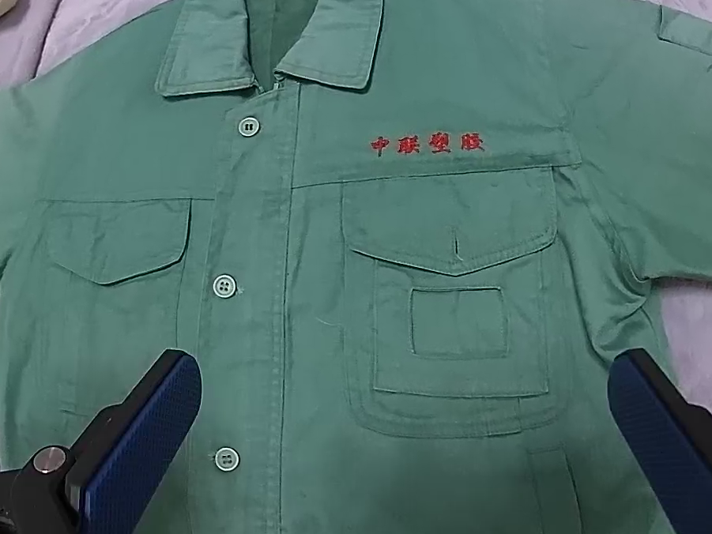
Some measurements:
Q: Could you tell me the width of the chest pocket @ column 448, row 261 (cm)? A rough figure will do. Tell me briefly.
A: About 13 cm across.
